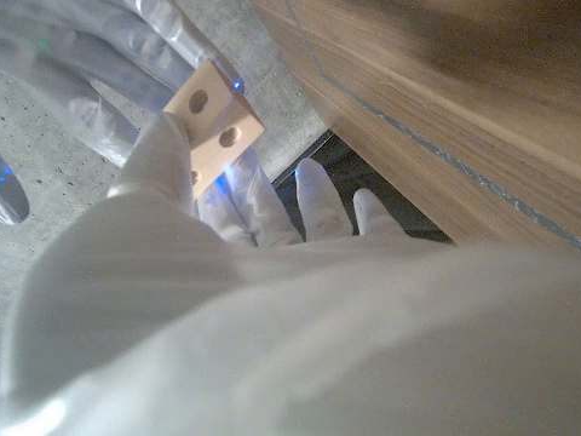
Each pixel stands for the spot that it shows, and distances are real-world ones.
how far between the spot at pixel (40, 27) and the spot at pixel (196, 172)
Answer:
About 94 millimeters.
Check which of the spot at pixel (366, 72) and the spot at pixel (470, 105) is farther from the camera.
Answer:
The spot at pixel (366, 72).
What depth does the camera see the spot at pixel (467, 118) at?
Answer:
About 223 millimeters.
Please determine how far apart the spot at pixel (467, 118) and the spot at pixel (240, 23) are.
Answer:
About 544 millimeters.
Tell me the distance from the camera to the spot at pixel (180, 30).
Answer:
About 150 millimeters.
What's the range from the camera to the spot at pixel (196, 172)?
Answer:
About 146 millimeters.
What's the z-distance of the spot at pixel (240, 23) from the camera?
Answer:
About 591 millimeters.
Measure the straight-line distance from the spot at pixel (366, 72) to the spot at pixel (180, 30).
Answer:
About 236 millimeters.
